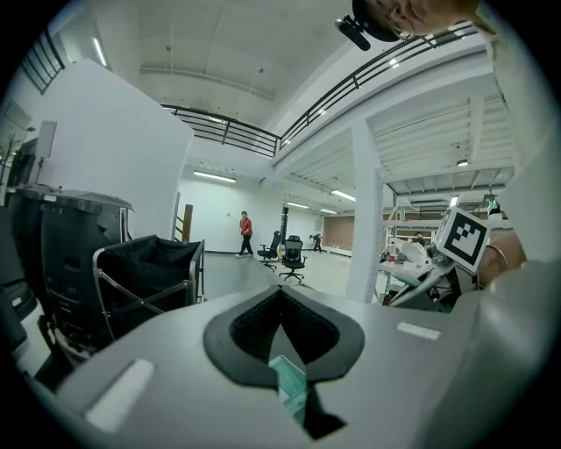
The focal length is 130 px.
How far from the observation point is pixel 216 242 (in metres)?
3.772

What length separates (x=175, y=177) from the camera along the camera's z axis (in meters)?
1.136

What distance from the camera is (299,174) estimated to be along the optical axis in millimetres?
3621

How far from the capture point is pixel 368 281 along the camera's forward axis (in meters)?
1.060

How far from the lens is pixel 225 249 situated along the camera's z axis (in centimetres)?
389.5

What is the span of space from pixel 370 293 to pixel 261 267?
2.613 metres

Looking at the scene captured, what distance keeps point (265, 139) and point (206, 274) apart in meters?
3.733

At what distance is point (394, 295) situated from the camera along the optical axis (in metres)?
1.142

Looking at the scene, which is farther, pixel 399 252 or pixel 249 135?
pixel 249 135

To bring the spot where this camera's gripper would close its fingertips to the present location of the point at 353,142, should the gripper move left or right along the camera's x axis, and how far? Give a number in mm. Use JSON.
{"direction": "right", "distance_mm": 858}

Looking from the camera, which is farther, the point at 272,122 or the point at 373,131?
the point at 272,122

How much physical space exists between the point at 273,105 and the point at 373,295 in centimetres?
608.8

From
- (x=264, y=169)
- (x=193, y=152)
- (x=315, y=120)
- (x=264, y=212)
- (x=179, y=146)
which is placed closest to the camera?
(x=179, y=146)

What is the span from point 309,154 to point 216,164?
7.056 feet

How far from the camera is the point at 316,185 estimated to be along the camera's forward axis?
13.438 feet

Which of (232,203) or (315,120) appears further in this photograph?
(232,203)

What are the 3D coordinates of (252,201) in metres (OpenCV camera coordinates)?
(-0.916, -0.702, 4.313)

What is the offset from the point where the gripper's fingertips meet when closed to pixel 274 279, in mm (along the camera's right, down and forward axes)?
(-122, 1083, 2413)

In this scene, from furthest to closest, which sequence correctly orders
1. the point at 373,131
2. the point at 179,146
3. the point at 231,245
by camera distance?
the point at 231,245
the point at 373,131
the point at 179,146

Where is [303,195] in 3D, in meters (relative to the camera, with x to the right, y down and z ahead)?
(0.887, -1.046, 4.980)

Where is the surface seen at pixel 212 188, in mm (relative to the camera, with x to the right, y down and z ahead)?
(-2057, -1040, 3705)

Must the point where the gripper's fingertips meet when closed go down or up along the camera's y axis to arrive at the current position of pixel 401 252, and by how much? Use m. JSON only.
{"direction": "down", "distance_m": 0.262}

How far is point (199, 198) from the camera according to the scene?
3523 millimetres

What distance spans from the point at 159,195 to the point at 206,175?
8.046 feet

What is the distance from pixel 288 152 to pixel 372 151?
182.3cm

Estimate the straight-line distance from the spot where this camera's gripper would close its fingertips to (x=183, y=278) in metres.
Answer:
0.601

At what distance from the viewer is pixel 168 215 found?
111.2 centimetres
